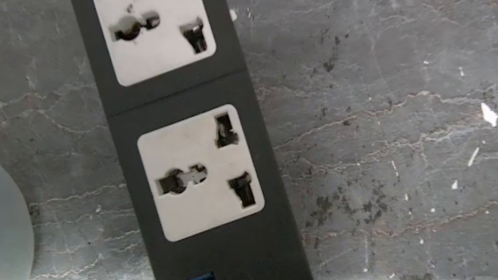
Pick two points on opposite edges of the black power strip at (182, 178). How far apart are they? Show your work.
Real size ≈ 4.7 cm
Edge pixels: (130, 195), (272, 151)
Apparent size = √((272 − 130)² + (195 − 151)²) = 149 px
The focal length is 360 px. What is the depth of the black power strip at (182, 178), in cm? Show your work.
Depth = focal length × real size / apparent size = 360 × 4.7 / 149 = 11.4 cm
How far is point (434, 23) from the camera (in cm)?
14.6
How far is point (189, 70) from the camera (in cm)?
11.5
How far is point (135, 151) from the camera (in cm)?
11.4
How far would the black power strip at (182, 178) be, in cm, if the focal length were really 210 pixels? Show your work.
Depth = focal length × real size / apparent size = 210 × 4.7 / 149 = 6.6 cm
